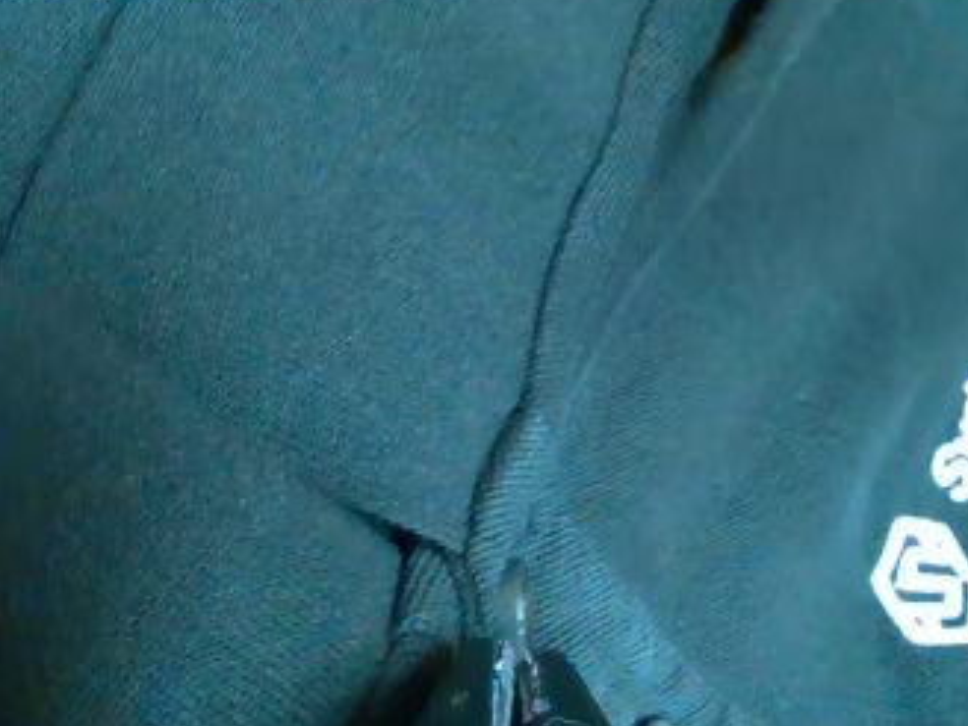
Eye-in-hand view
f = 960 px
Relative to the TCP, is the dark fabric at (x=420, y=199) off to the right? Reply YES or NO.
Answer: NO
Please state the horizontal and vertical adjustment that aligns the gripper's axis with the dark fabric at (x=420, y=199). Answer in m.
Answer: Left by 0.012 m, up by 0.034 m
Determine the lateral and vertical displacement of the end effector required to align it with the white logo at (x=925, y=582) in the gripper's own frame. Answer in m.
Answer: Right by 0.075 m, down by 0.043 m
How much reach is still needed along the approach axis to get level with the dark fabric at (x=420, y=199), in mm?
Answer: About 50 mm
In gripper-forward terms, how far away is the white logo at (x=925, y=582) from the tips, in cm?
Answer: About 6.7 cm
